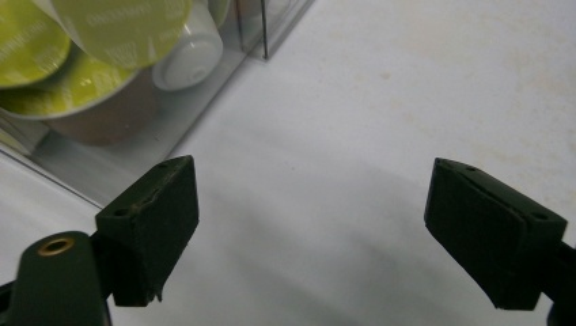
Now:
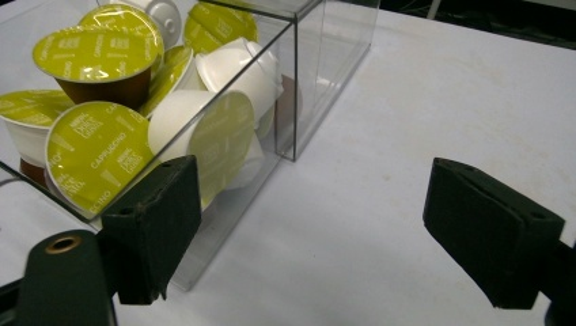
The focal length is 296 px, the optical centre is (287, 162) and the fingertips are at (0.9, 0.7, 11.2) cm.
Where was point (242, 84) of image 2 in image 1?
out of view
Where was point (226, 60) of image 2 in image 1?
out of view
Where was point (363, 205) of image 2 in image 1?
[356, 108]
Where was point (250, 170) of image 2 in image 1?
[200, 55]
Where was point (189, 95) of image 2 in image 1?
out of view
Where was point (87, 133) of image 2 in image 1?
out of view
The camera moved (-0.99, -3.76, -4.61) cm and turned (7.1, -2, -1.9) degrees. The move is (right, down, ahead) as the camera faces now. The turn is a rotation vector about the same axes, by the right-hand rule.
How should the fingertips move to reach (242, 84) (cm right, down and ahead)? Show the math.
Match in image 1: out of view, so can't triangulate
Estimated depth ≈ 15.5 cm
Right of the camera = (x - centre x) · depth / focal length = (242 - 287) · 15.5 / 296 = -2.4 cm
Down from the camera = (y - centre y) · depth / focal length = (84 - 162) · 15.5 / 296 = -4.1 cm
From the fingertips = (right, down, depth) - fingertips = (-2.4, -4.1, 15.5) - (0.9, 0.7, 11.2) = (-3.3, -4.8, 4.3) cm
Between the fingers? no
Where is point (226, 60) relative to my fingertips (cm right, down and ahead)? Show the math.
Match in image 1: out of view, so can't triangulate
Estimated depth ≈ 15.7 cm
Right of the camera = (x - centre x) · depth / focal length = (226 - 287) · 15.7 / 296 = -3.2 cm
Down from the camera = (y - centre y) · depth / focal length = (60 - 162) · 15.7 / 296 = -5.4 cm
From the fingertips = (right, down, depth) - fingertips = (-3.2, -5.4, 15.7) - (0.9, 0.7, 11.2) = (-4.1, -6.1, 4.5) cm
Between the fingers? no
